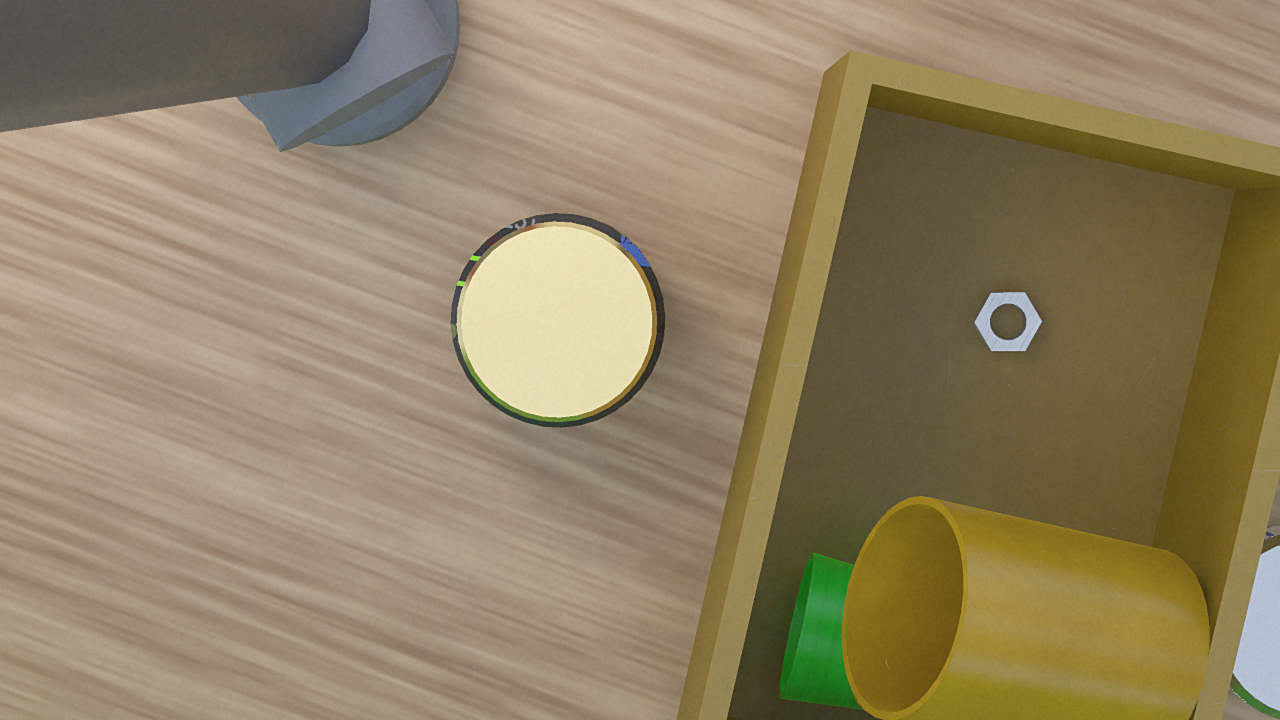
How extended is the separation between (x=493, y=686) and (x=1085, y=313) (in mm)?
312

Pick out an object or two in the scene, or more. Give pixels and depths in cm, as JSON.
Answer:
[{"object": "jar", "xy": [558, 320], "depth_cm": 123.8}]

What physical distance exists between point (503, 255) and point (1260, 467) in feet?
1.023

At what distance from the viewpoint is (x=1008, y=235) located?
1357 millimetres

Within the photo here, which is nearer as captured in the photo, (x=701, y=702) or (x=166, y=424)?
(x=701, y=702)

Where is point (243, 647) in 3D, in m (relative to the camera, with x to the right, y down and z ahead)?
(-0.177, 0.128, 1.368)

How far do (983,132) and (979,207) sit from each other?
3.3 cm

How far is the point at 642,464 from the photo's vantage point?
1.365 metres

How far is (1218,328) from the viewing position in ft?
4.344

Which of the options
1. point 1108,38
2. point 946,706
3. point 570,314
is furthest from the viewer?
point 1108,38

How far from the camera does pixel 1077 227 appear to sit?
4.453ft

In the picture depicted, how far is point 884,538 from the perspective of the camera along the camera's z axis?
121.9 centimetres

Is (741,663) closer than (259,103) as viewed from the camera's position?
No

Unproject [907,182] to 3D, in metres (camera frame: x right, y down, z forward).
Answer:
(0.118, -0.079, 1.356)

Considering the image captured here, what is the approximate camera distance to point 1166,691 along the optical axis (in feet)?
3.909

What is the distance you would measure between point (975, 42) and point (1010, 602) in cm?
30.6

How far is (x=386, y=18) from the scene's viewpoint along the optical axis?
1.210 meters

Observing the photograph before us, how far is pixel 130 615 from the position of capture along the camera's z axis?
136.7 cm
